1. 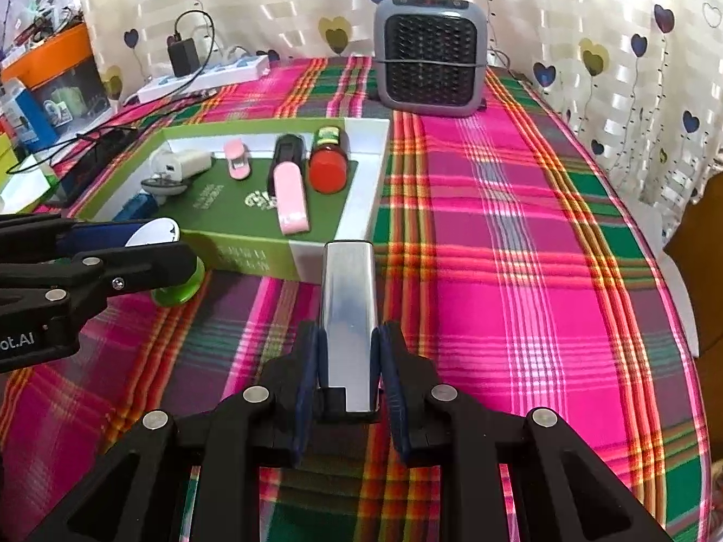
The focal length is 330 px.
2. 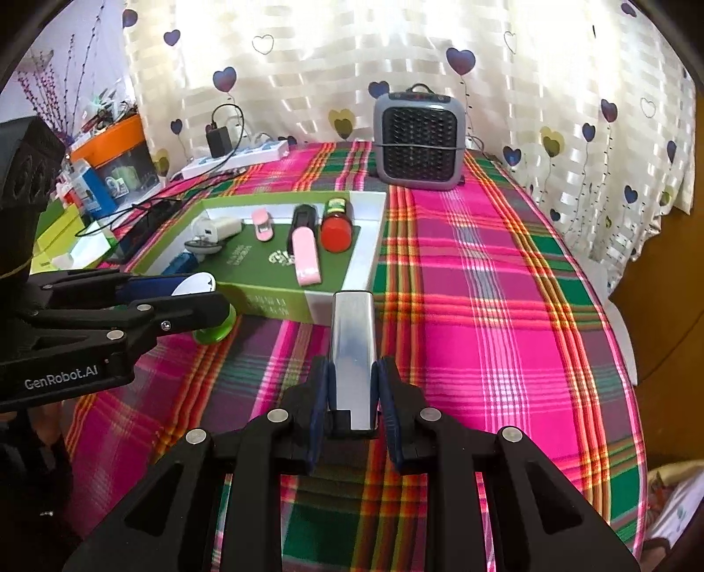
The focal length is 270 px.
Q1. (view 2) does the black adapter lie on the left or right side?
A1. left

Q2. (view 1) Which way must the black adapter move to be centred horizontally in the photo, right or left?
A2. right

